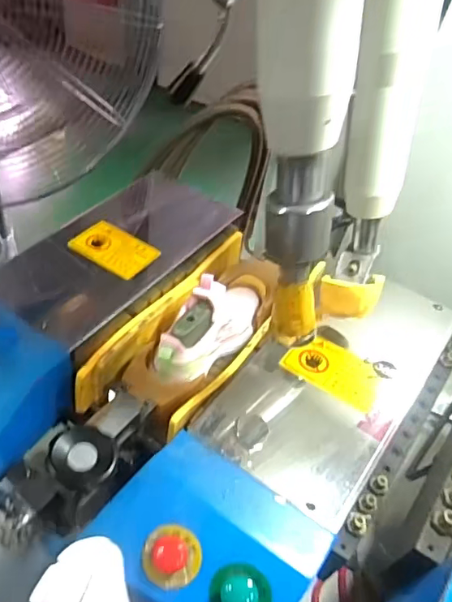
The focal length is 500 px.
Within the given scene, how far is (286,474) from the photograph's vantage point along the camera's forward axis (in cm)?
86.3

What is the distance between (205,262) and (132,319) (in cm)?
18.0

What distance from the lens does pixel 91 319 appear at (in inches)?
26.05

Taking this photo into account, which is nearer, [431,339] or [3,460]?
[3,460]

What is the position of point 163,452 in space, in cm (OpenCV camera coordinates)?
(-6.8, 16.5, 51.7)

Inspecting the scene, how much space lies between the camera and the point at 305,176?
17.88 inches

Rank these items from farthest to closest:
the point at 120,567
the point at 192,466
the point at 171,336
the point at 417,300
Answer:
the point at 417,300, the point at 171,336, the point at 192,466, the point at 120,567

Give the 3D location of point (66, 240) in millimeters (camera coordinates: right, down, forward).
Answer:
(-242, -87, 753)

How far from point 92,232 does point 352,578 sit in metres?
0.665

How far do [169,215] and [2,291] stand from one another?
31.5cm

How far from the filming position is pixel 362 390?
0.642 m

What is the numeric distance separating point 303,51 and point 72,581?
39.5 centimetres

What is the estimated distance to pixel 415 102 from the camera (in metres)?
0.566

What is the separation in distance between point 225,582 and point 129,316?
1.235ft

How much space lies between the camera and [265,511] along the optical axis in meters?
0.500

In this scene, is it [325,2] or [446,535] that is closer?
[325,2]

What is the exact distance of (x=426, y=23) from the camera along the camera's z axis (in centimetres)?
52.9

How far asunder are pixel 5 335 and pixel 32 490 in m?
0.208

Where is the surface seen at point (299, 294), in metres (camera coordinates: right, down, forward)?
(0.068, -0.002, 0.512)

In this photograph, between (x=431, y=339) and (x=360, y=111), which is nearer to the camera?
(x=360, y=111)

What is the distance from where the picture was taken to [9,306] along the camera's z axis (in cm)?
63.3

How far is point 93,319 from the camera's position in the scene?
0.663 meters

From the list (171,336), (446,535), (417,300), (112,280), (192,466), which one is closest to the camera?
(446,535)
